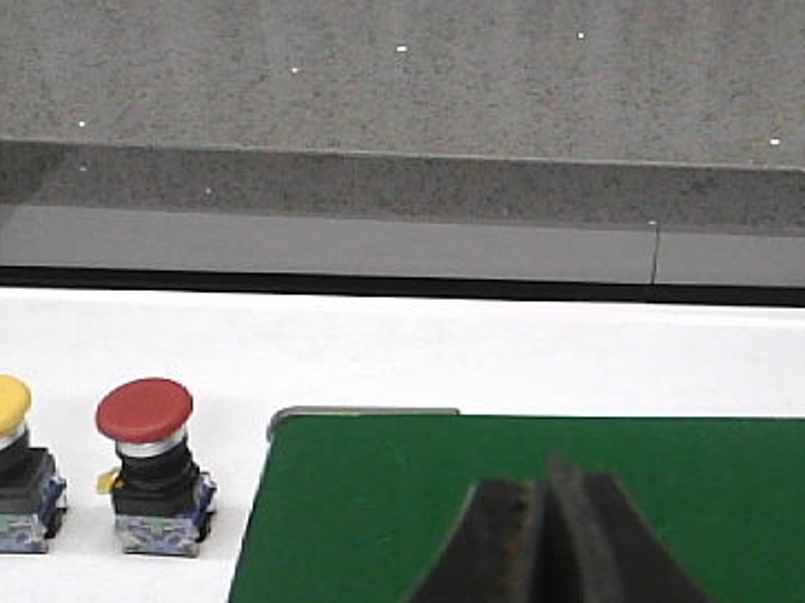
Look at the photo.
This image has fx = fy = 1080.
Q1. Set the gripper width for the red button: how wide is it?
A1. Just about 4 cm.

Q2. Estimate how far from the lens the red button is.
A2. 45 cm, roughly.

